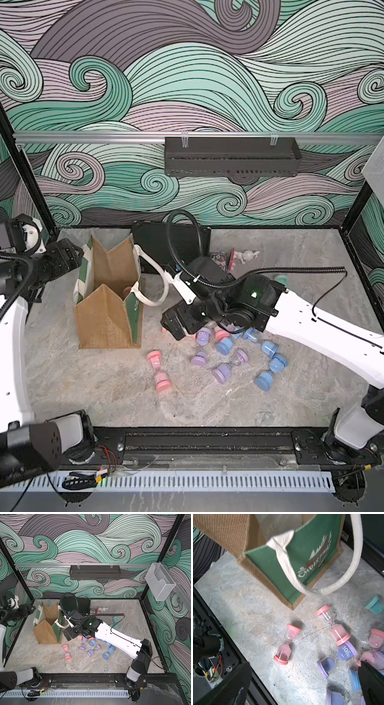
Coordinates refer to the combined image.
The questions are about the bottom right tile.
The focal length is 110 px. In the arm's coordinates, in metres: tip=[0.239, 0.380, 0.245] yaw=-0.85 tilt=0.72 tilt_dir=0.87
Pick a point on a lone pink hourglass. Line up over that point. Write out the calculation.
Lone pink hourglass: pixel (287, 645)
Where the gripper would land: (314, 645)
Gap right in the picture ≈ -0.079 m
Gap up in the picture ≈ 0.001 m
Picture right, in the arm's axes = (cos(yaw), sin(yaw)) = (cos(-0.85), sin(-0.85)) = (0.660, -0.751)
Picture up, in the arm's axes = (-sin(yaw), cos(yaw)) = (0.751, 0.660)
Move = gap right × picture right + gap up × picture up = -0.079 × (0.660, -0.751) + 0.001 × (0.751, 0.660) = (-0.051, 0.060) m
Goal = tip + move = (0.239, 0.380) + (-0.051, 0.060) = (0.188, 0.440) m
Length of the move = √((-0.051)² + 0.060²) = 0.079 m
Lined up already (within 0.02 m)? 0.079 ≥ 0.02, so no
